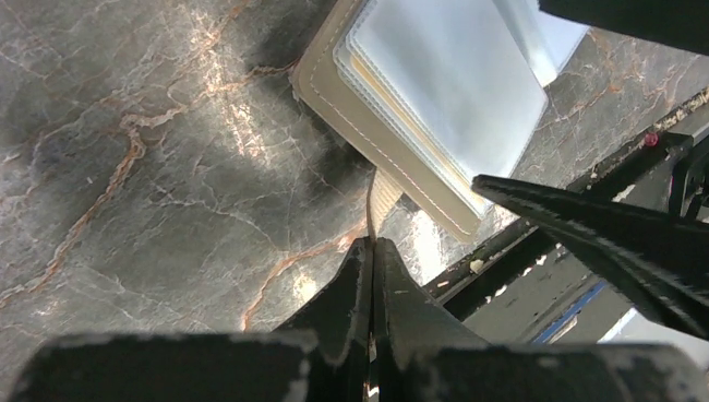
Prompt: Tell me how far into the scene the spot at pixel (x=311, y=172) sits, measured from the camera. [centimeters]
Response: 16 cm

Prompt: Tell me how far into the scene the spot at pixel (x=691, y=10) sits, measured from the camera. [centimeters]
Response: 14 cm

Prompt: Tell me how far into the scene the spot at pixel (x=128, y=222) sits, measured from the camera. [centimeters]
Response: 13 cm

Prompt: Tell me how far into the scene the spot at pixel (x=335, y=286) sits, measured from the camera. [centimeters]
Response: 10 cm

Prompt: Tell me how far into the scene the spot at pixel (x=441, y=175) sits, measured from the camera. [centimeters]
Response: 17 cm

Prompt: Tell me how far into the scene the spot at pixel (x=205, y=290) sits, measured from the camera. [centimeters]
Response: 15 cm

